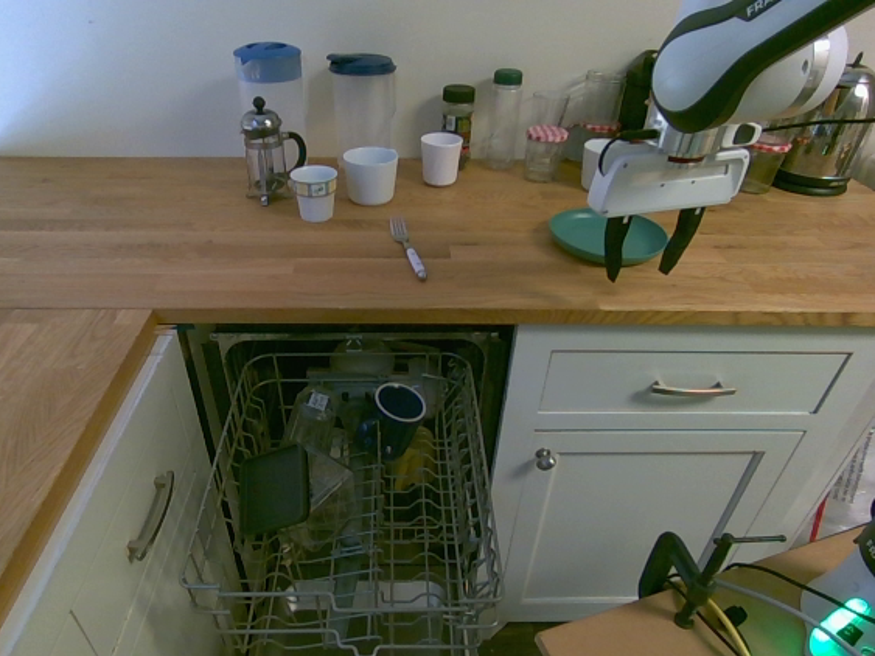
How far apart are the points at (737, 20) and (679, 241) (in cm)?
33.0
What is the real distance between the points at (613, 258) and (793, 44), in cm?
32.9
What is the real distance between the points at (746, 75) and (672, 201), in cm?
23.9
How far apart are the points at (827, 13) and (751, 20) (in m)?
0.056
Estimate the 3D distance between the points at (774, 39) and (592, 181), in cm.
25.5
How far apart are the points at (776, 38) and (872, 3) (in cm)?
6.0
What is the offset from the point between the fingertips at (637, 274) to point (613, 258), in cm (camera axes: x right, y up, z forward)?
-4.7, 1.4, -3.7
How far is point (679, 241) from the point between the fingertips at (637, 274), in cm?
6.4
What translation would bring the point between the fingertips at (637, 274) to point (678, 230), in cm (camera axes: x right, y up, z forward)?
4.1, 5.2, -2.7
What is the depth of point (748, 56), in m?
0.509
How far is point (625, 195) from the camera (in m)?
0.727
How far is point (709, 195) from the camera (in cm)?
76.0
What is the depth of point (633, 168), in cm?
70.8
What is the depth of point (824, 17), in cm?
46.1
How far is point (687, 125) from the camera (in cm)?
57.9
